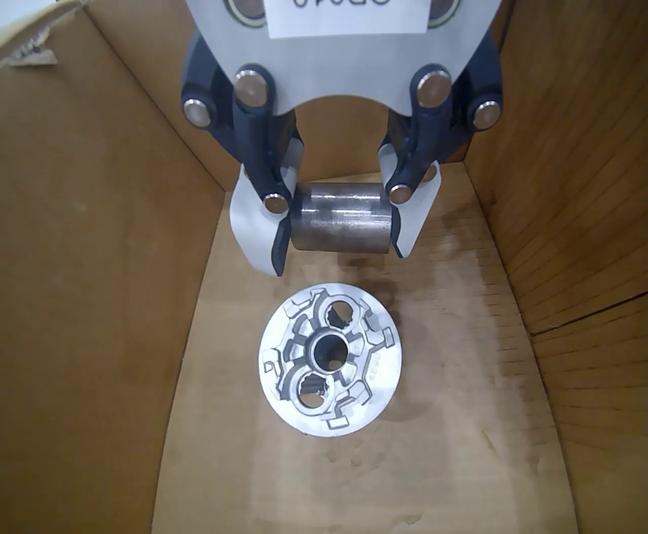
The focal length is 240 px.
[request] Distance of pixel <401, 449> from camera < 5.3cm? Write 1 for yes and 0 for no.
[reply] 0
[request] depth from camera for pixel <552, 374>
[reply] about 11.8cm
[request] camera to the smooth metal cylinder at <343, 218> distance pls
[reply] about 10.8cm
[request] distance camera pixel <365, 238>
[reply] about 11.1cm
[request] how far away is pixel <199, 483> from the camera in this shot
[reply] about 12.7cm
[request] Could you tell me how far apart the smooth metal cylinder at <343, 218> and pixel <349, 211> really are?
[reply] about 0.4cm
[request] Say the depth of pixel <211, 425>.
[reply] about 14.2cm
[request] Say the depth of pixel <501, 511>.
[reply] about 10.4cm
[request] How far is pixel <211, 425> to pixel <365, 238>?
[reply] about 14.7cm
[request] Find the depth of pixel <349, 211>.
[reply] about 10.7cm
